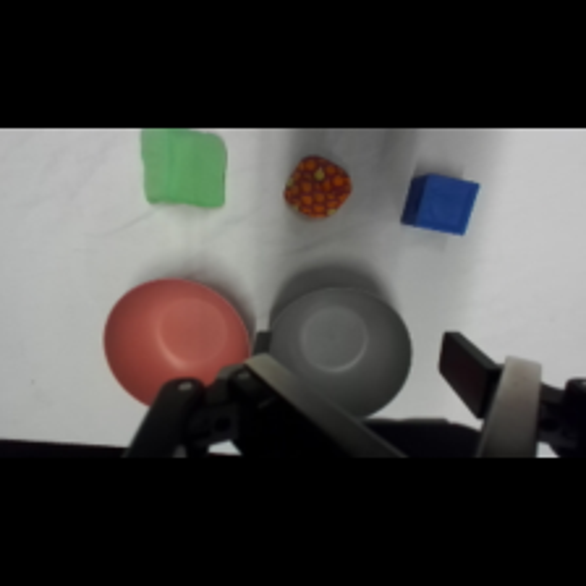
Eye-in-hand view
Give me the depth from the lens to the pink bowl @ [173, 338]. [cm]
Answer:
42.9
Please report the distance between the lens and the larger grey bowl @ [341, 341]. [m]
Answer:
0.426
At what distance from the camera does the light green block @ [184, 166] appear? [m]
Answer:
0.338
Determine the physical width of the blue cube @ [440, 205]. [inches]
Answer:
2.5
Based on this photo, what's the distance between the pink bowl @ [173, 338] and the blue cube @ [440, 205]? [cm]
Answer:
36.6
